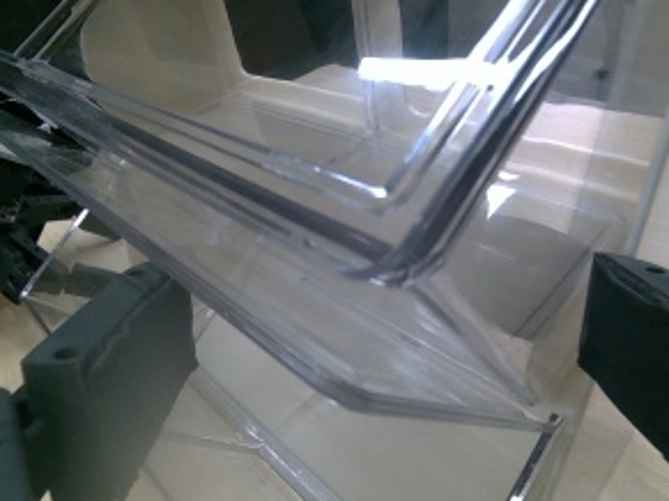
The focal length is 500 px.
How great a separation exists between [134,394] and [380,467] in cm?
19.6

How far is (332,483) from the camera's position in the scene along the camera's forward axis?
0.794 feet

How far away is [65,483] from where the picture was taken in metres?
0.069

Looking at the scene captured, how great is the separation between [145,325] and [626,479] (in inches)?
9.12

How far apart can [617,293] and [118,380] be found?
8.1 centimetres

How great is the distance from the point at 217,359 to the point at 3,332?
19.1 cm

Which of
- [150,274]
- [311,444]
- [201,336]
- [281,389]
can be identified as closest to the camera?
[150,274]

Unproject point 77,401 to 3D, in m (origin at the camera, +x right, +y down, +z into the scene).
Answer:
(-0.033, 0.019, 0.065)

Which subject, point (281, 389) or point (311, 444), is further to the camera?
point (281, 389)

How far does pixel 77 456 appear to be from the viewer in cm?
6.8

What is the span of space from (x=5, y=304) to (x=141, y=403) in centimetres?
41.1

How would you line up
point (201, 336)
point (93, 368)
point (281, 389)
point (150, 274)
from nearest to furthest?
point (93, 368) < point (150, 274) < point (281, 389) < point (201, 336)

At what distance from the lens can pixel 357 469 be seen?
9.65 inches

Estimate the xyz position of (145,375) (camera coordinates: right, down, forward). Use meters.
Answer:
(-0.029, 0.020, 0.078)

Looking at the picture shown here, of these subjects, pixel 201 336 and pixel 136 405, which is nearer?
pixel 136 405

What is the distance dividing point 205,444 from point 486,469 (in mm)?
146

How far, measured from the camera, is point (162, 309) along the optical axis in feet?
0.270

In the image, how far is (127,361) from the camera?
73 millimetres

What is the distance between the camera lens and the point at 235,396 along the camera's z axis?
29.3 cm

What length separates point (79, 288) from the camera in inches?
13.84

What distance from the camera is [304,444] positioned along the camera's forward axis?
0.261 meters

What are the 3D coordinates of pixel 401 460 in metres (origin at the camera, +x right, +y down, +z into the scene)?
(0.033, 0.103, 0.245)
